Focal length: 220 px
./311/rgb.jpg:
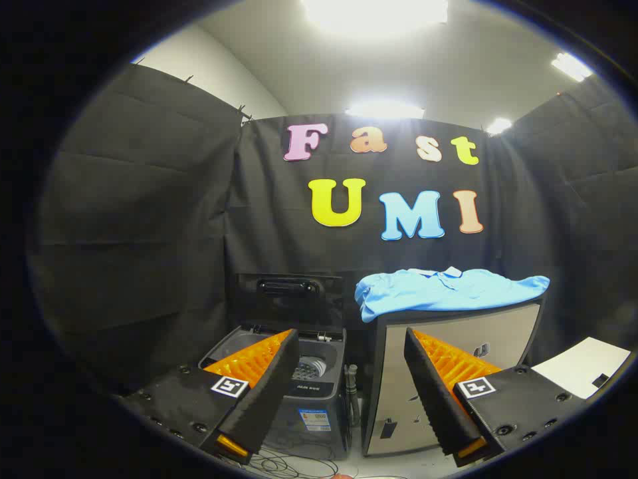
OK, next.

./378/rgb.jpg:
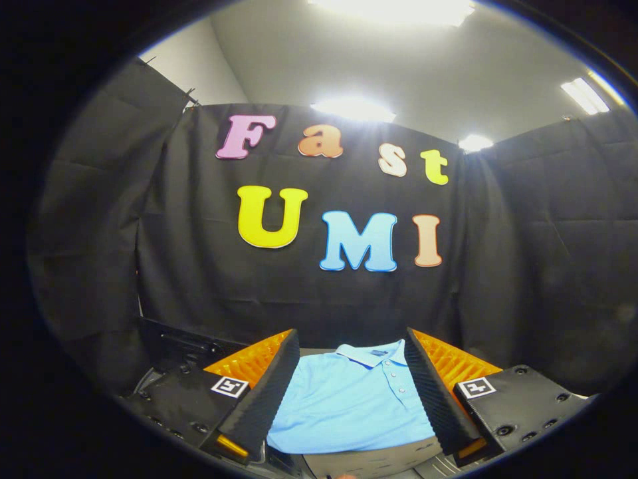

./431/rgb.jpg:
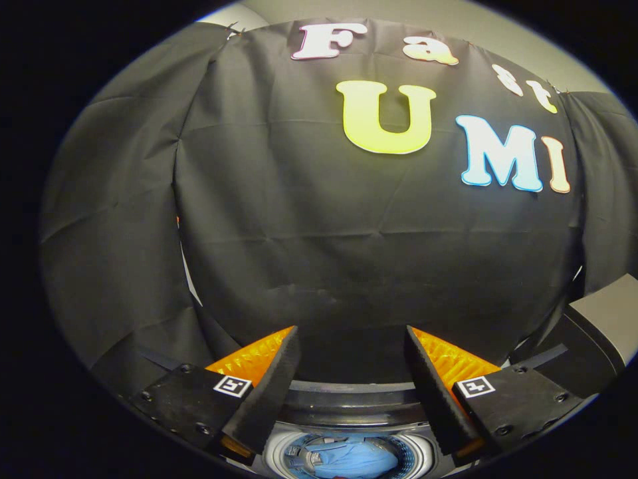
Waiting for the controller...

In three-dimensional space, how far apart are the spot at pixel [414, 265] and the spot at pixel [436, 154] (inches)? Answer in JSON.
{"value_in": 16.4}
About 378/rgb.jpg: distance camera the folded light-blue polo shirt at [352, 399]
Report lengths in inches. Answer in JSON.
{"value_in": 8.8}
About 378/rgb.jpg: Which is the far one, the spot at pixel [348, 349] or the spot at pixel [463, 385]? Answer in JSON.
{"value": "spot at pixel [348, 349]"}
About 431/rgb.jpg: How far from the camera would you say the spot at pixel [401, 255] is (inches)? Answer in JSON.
{"value_in": 25.1}
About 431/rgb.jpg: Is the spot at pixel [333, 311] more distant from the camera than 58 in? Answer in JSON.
{"value": false}
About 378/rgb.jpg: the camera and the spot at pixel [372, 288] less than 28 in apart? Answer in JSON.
{"value": false}
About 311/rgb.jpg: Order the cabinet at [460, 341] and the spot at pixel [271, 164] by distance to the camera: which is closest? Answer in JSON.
{"value": "cabinet at [460, 341]"}
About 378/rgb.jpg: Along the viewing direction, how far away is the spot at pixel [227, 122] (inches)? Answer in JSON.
{"value_in": 37.1}
